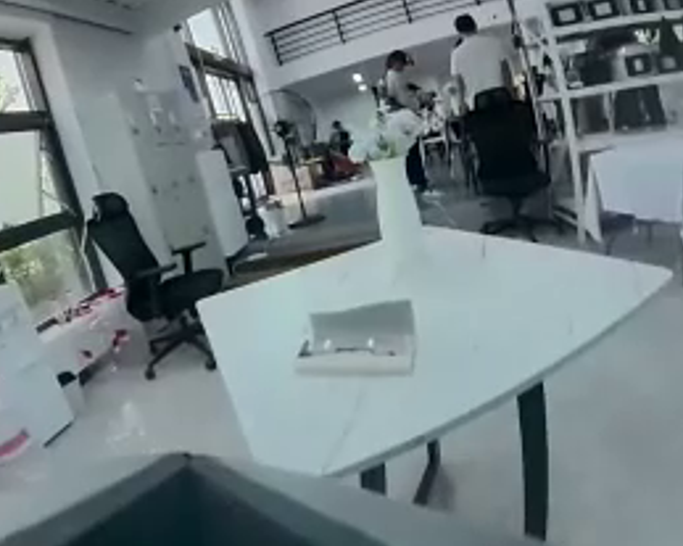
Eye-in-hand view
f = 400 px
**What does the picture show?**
A bright, tilted view of a workspace with a white table holding a vase of flowers and an open white case, with office chairs, shelves and people in the background.

**Between pixel (225, 207) and the case seen at (365, 341), which is nearer the lens?**
The case seen at (365, 341).

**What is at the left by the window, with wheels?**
It is a black office chair with armrests.

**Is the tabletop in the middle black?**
No, the tabletop in the middle is white.

